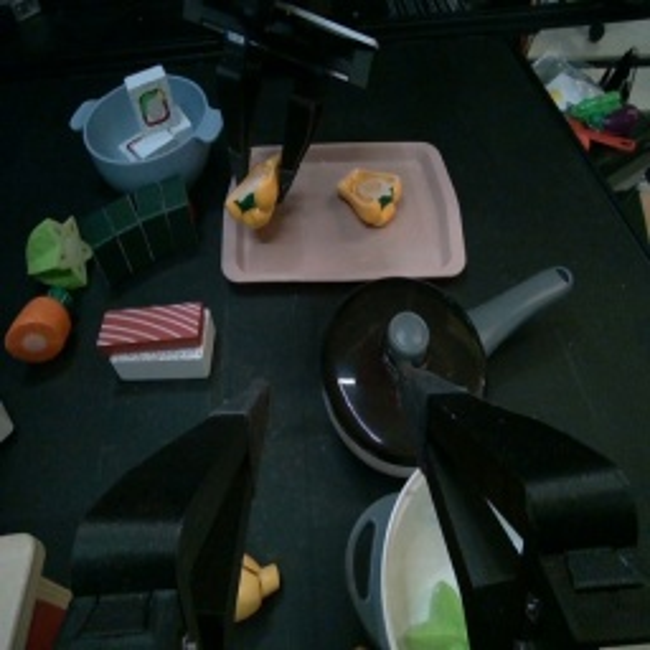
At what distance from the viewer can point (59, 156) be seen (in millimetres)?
464

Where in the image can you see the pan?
[399, 377]

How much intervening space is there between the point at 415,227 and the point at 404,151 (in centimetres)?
8.9

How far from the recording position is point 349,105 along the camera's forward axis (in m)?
0.503

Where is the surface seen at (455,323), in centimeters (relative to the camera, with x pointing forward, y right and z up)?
(29.7, 9.6, 0.2)

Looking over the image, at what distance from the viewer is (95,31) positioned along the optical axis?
0.594m

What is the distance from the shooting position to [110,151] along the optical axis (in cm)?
42.5

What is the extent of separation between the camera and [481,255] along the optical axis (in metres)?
0.383

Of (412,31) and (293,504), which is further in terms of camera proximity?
(412,31)

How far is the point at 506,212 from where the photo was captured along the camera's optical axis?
41.0cm

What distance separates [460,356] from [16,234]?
440mm

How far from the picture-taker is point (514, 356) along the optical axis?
33.0 cm

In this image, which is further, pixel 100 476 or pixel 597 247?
pixel 597 247

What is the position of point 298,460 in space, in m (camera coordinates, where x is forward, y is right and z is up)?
(0.292, -0.020, -0.073)

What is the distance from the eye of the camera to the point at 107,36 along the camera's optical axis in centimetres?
58.7

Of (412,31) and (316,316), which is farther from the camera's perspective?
(412,31)

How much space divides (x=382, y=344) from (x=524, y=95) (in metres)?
0.389

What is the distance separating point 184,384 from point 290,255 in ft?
0.439
